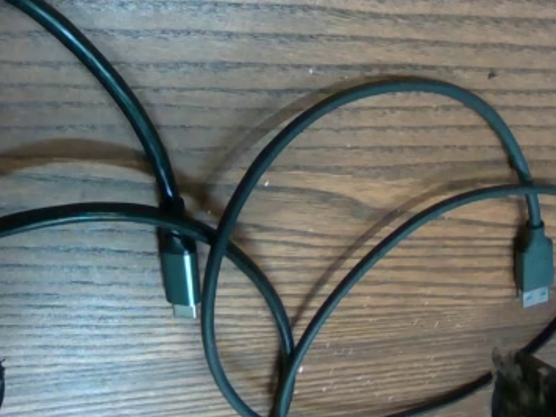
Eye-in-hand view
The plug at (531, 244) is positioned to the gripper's right.
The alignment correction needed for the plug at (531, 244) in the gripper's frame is 0.113 m right and 0.038 m down.
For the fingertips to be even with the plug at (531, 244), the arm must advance 0.105 m.
